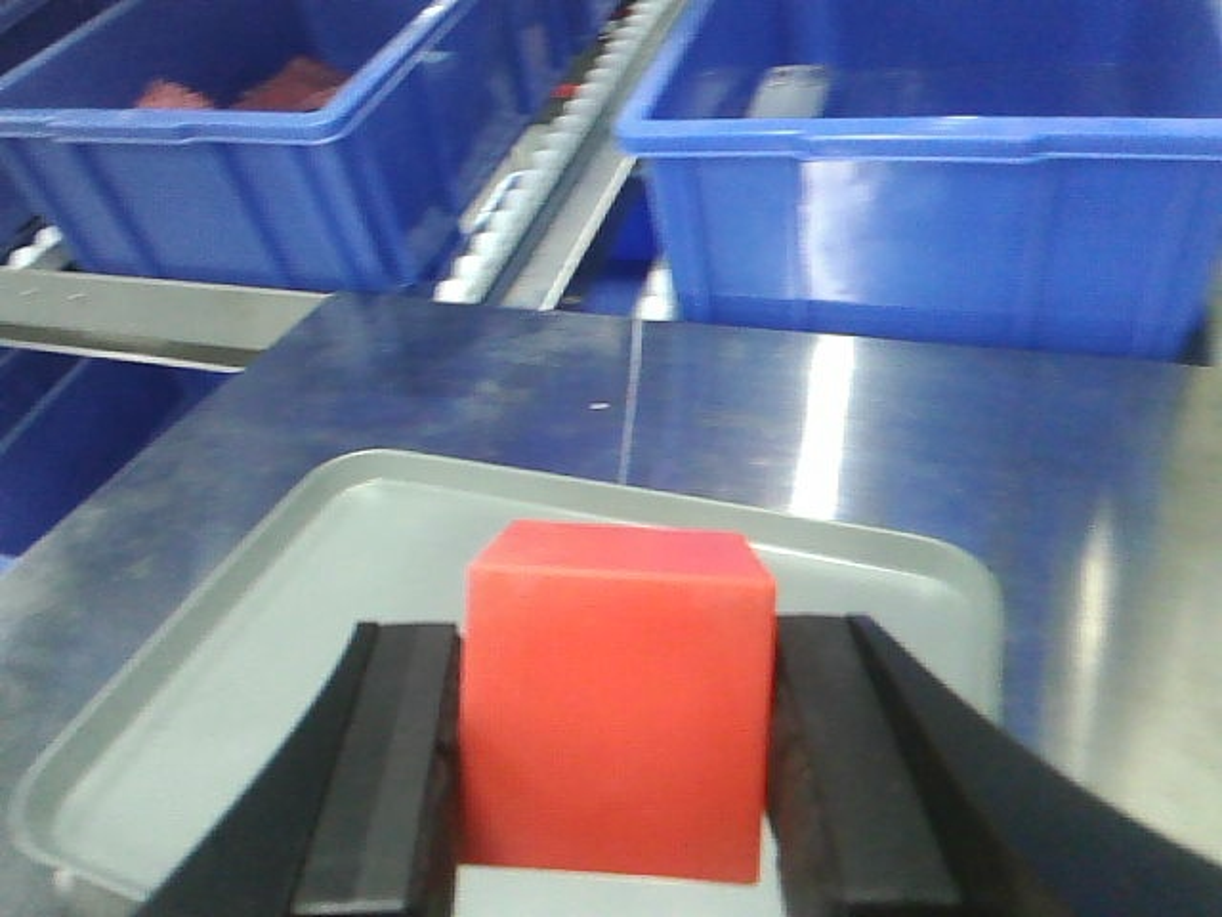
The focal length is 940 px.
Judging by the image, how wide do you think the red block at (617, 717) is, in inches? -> 1.4
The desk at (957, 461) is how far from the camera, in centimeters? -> 47.4
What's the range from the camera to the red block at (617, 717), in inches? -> 4.2
